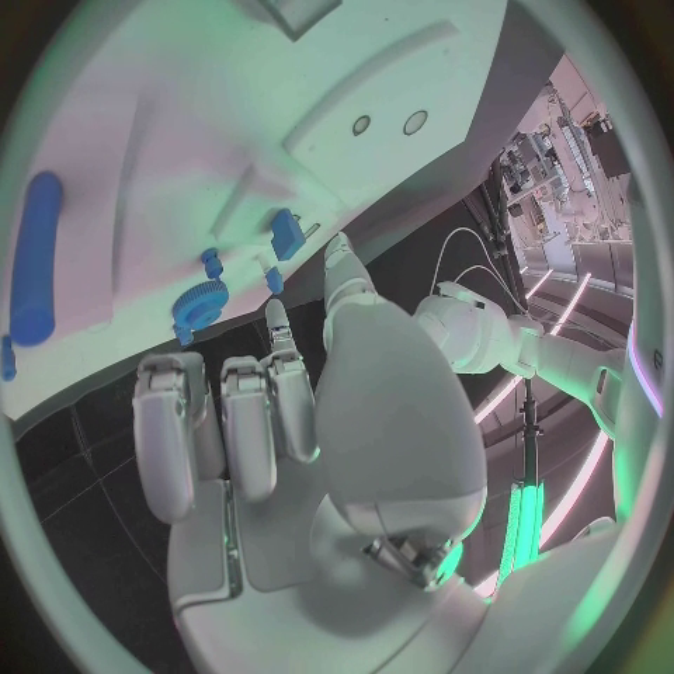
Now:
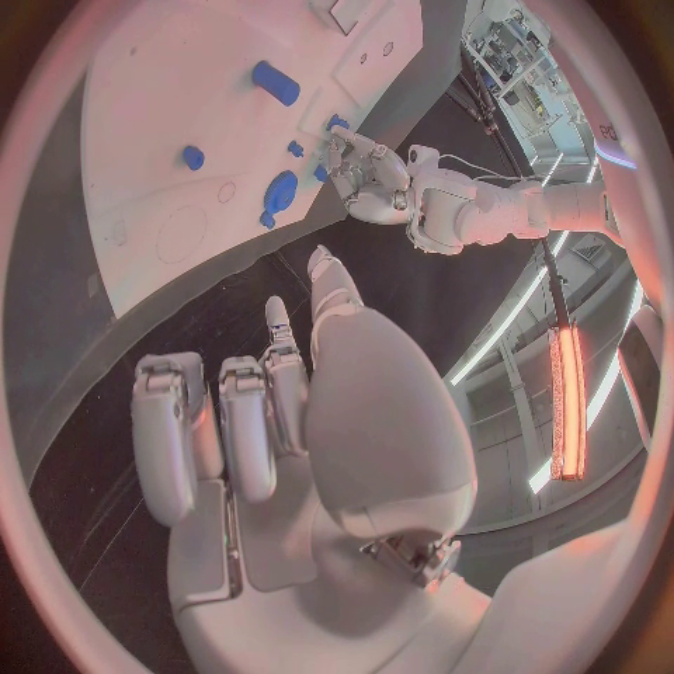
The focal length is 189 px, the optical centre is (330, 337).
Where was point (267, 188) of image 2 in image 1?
[174, 302]
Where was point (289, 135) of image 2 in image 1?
[198, 242]
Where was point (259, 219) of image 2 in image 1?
[174, 327]
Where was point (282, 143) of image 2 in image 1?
[186, 256]
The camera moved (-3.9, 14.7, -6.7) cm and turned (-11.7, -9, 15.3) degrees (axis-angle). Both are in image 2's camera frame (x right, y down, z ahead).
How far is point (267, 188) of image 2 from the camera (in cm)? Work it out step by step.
In image 1: (174, 302)
Lens distortion: too large to triangulate
Estimated depth: about 22.8 cm
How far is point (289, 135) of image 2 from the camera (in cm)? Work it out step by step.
In image 1: (198, 242)
Lens distortion: too large to triangulate
Estimated depth: about 17.8 cm
